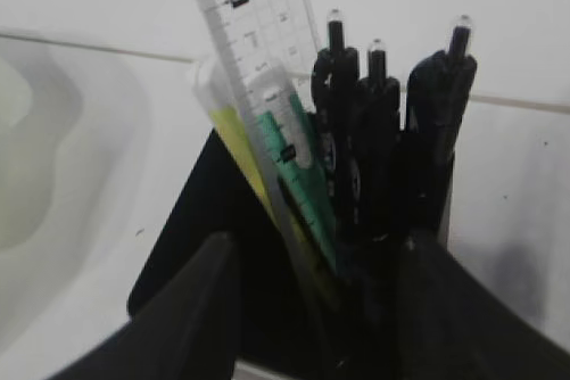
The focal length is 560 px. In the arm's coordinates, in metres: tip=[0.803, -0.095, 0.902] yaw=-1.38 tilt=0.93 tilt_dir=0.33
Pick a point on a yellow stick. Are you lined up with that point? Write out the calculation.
Yellow stick: at (239, 134)
Where the gripper would land if lowered straight down: (365, 333)
Offset right in the picture ≈ -0.026 m
Offset up in the picture ≈ 0.041 m
Picture right, in the arm's axes = (cos(yaw), sin(yaw)) = (cos(-1.38), sin(-1.38)) = (0.190, -0.982)
Picture up, in the arm's axes = (-sin(yaw), cos(yaw)) = (0.982, 0.190)
Move = offset right × picture right + offset up × picture up = -0.026 × (0.190, -0.982) + 0.041 × (0.982, 0.190) = (0.035, 0.033) m
Goal = tip + move = (0.803, -0.095) + (0.035, 0.033) = (0.838, -0.062) m
Distance to move = √(0.035² + 0.033²) = 0.048 m
Lined up (within 0.02 m)? 0.048 ≥ 0.02, so no
